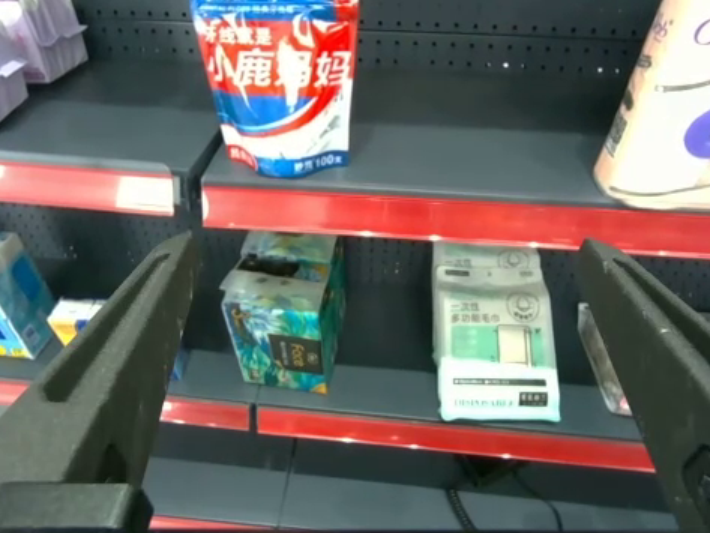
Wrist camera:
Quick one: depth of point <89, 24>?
Approximately 0.657 m
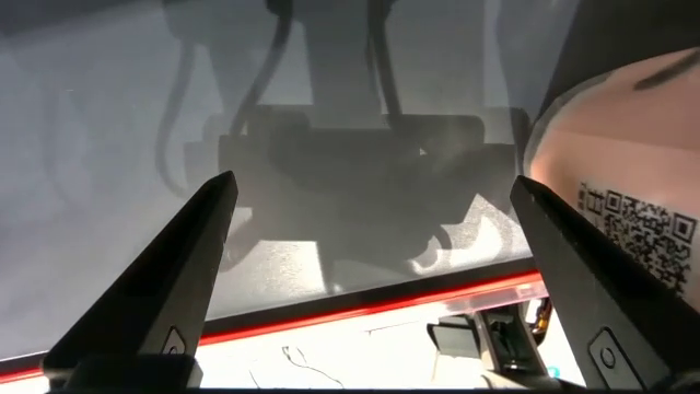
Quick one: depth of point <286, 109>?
Approximately 0.142 m
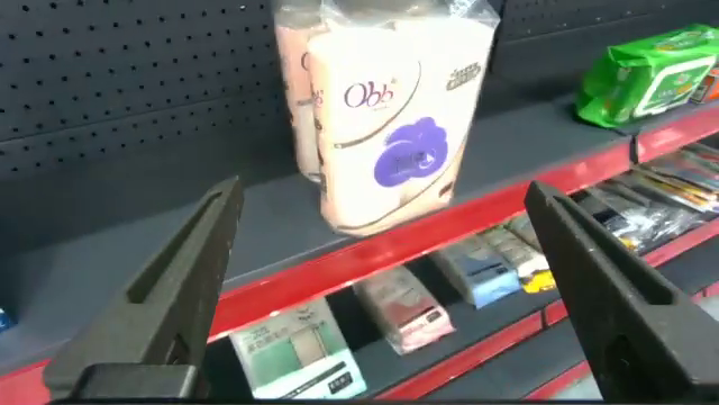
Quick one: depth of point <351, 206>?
Approximately 0.337 m
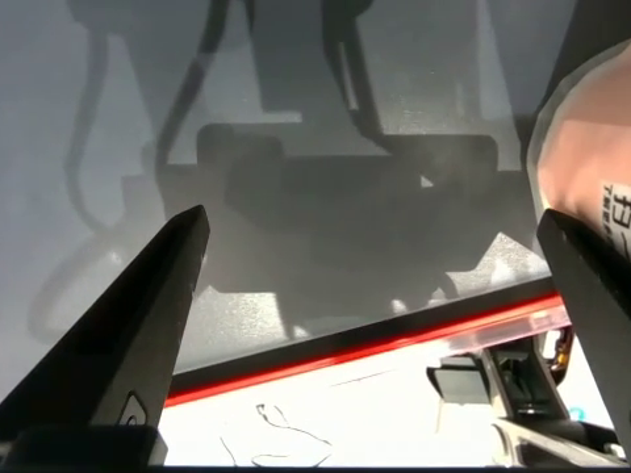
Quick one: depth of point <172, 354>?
Approximately 0.106 m
